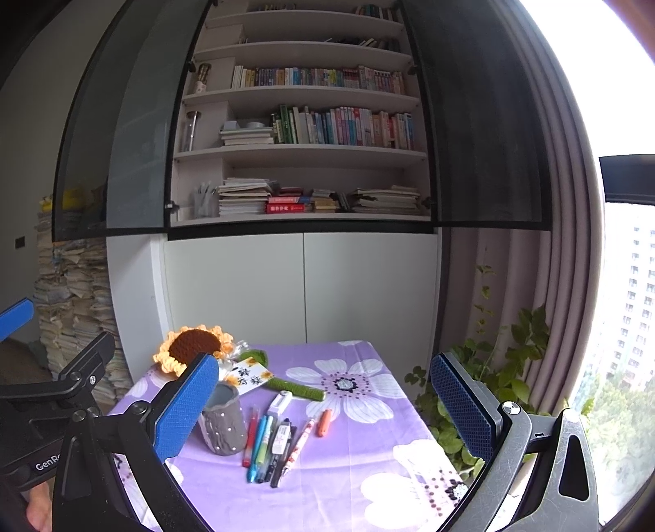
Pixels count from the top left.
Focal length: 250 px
1. Given the spot at pixel [269, 280] and the spot at pixel [224, 339], return the one closer to the camera.
the spot at pixel [224, 339]
2. How much distance lies between the spot at pixel [124, 343] and the spot at pixel [299, 352], point to point (cm)?
~74.3 cm
3. For this image, determine the depth of the spot at pixel [433, 156]. Give it in cm.
~84.6 cm
